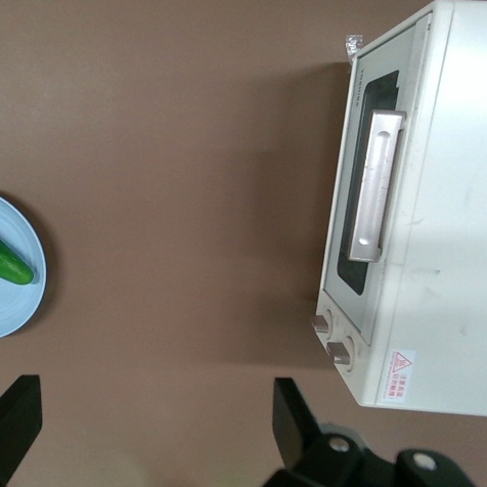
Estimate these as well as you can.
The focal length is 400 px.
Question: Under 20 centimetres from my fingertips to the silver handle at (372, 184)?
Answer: no

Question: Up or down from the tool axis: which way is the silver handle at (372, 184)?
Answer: up

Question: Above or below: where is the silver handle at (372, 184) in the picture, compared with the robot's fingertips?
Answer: above

